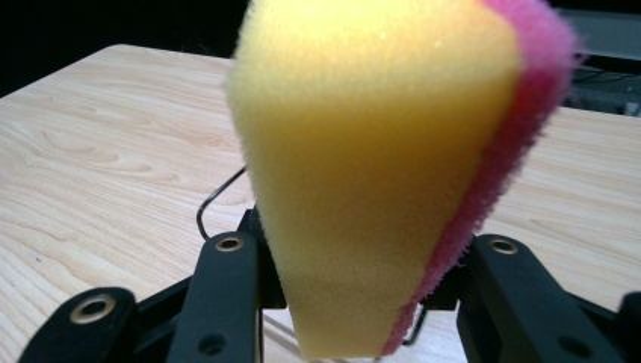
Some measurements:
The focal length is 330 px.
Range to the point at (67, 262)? 25.5 centimeters
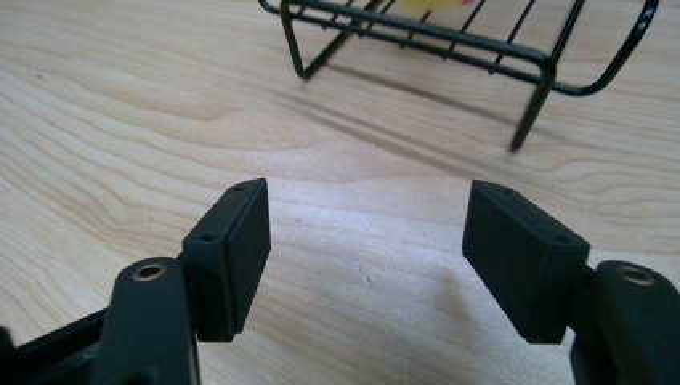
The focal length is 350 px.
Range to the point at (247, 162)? 15.6 centimeters
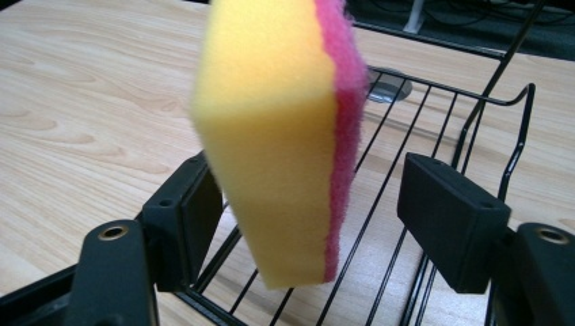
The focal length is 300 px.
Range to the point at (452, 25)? 140.5 centimeters
